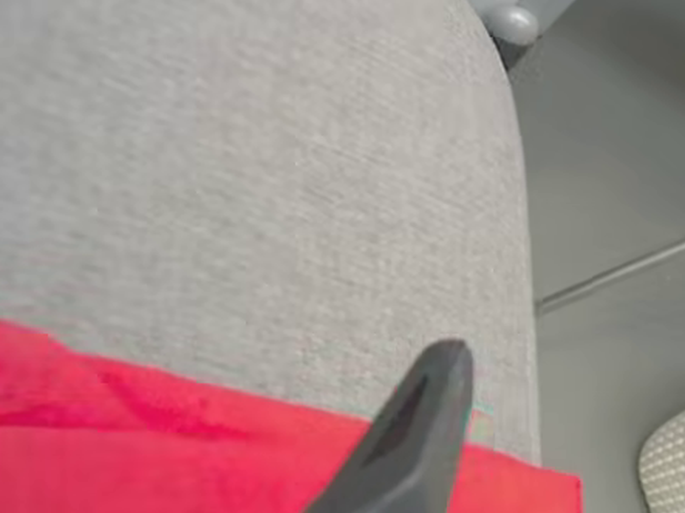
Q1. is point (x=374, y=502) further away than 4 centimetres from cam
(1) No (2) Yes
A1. 2

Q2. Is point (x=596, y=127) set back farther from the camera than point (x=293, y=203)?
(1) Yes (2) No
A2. 1

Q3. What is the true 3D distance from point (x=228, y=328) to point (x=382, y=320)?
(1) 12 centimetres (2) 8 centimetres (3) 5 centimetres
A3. 3

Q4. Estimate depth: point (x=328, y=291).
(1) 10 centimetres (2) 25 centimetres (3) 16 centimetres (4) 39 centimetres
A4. 2

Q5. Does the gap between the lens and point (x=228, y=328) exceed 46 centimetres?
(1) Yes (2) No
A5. 2

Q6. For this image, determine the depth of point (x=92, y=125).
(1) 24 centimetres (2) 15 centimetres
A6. 1

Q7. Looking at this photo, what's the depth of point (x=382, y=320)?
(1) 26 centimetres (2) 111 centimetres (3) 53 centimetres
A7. 1

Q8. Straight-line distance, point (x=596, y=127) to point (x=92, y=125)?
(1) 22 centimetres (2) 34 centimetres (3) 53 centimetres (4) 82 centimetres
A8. 4

